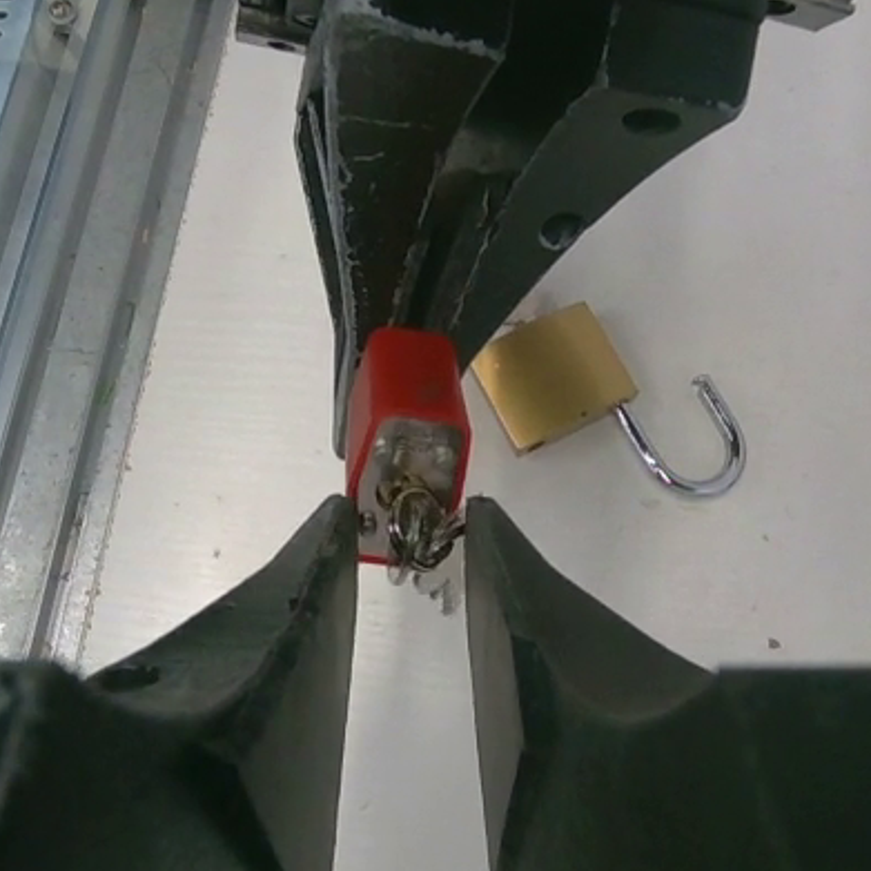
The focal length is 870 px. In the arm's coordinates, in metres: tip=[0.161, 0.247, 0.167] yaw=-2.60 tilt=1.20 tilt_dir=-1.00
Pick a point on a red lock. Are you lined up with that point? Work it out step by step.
Red lock: pixel (408, 428)
Where the gripper would land if it went straight down: (411, 516)
Error right in the picture ≈ 0.000 m
Error up in the picture ≈ 0.012 m
Picture right, in the arm's axes = (cos(yaw), sin(yaw)) = (cos(-2.60), sin(-2.60)) = (-0.857, -0.516)
Picture up, in the arm's axes = (-sin(yaw), cos(yaw)) = (0.516, -0.857)
Move = error right · picture right + error up · picture up = 0.000 · (-0.857, -0.516) + 0.012 · (0.516, -0.857) = (0.006, -0.010) m
Target = tip + move = (0.161, 0.247) + (0.006, -0.010) = (0.167, 0.237) m
Distance to move = √(0.006² + (-0.010)²) = 0.012 m
Lined up (within 0.02 m)? 0.012 < 0.02, so yes
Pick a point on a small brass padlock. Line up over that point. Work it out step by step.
Small brass padlock: pixel (553, 375)
Where the gripper would land if it went straight down: (411, 516)
Error right in the picture ≈ 0.039 m
Error up in the picture ≈ 0.077 m
Picture right, in the arm's axes = (cos(yaw), sin(yaw)) = (cos(-2.60), sin(-2.60)) = (-0.857, -0.516)
Picture up, in the arm's axes = (-sin(yaw), cos(yaw)) = (0.516, -0.857)
Move = error right · picture right + error up · picture up = 0.039 · (-0.857, -0.516) + 0.077 · (0.516, -0.857) = (0.006, -0.086) m
Target = tip + move = (0.161, 0.247) + (0.006, -0.086) = (0.167, 0.161) m
Distance to move = √(0.006² + (-0.086)²) = 0.086 m
Lined up to begin with (within 0.02 m)? 0.086 ≥ 0.02, so no
